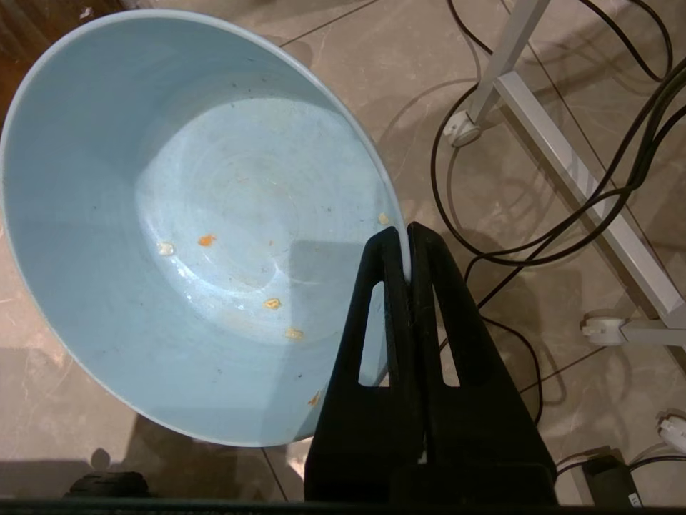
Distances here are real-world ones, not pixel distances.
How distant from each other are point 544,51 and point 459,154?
0.670 ft

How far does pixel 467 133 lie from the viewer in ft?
2.04

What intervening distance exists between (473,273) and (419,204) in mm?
122

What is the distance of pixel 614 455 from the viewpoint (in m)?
0.59

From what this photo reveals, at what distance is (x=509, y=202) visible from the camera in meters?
0.64

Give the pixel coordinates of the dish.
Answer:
(193, 229)

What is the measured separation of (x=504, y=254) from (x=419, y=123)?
224 mm

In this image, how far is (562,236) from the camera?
2.033 feet

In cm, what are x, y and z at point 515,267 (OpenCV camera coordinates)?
(24.0, 1.4, 62.8)

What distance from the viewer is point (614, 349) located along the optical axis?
1.984 ft

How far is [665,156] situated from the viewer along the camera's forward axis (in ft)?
2.07

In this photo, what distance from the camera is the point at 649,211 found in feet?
2.05

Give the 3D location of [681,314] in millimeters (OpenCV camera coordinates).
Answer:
(331, 55, 431)

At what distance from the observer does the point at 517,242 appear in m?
0.63

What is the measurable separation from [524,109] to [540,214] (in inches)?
7.19
